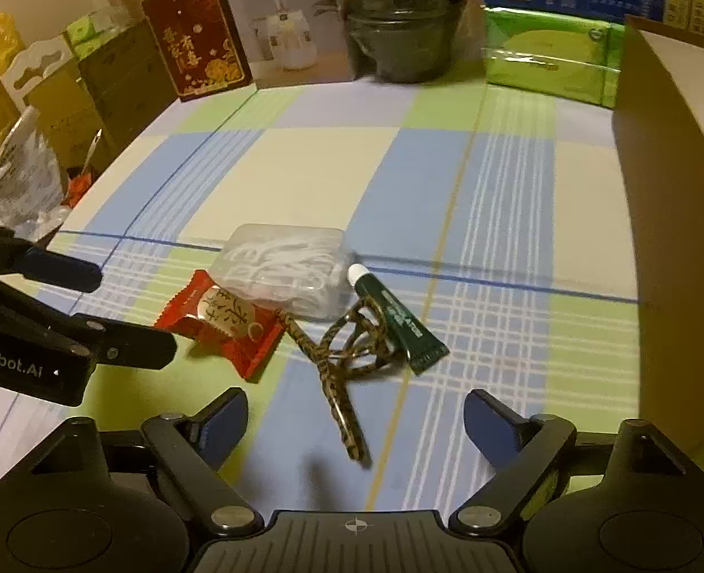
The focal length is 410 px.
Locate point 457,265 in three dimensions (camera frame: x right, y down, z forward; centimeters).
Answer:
(6.8, -1.4, 26.4)

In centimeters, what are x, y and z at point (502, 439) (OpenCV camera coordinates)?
(4.2, 4.2, 10.6)

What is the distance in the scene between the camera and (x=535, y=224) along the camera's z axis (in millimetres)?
273

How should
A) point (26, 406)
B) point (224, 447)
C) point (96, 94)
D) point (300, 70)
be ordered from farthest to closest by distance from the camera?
point (96, 94), point (300, 70), point (26, 406), point (224, 447)

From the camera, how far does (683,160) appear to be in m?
0.154

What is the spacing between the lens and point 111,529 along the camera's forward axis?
0.155ft

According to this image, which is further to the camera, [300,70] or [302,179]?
[300,70]

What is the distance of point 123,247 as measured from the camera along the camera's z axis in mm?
345

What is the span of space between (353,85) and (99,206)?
32.3 cm

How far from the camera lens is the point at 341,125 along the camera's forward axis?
398mm

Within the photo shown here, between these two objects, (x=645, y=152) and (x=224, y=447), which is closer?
(x=224, y=447)

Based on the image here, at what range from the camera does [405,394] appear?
216 millimetres

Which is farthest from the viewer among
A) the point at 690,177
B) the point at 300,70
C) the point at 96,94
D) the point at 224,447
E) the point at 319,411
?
the point at 96,94

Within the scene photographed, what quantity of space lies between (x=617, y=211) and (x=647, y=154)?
57mm

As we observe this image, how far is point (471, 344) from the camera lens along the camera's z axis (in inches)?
8.93

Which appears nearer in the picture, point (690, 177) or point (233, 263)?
point (690, 177)

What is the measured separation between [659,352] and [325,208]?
0.822 feet

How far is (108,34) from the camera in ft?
3.303

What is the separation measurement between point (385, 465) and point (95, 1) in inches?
82.46

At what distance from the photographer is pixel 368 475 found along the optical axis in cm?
19.0

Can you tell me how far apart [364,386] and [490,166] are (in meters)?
0.210

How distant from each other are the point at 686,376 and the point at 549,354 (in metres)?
0.088

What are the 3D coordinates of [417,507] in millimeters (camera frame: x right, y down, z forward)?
(30, 102, 175)
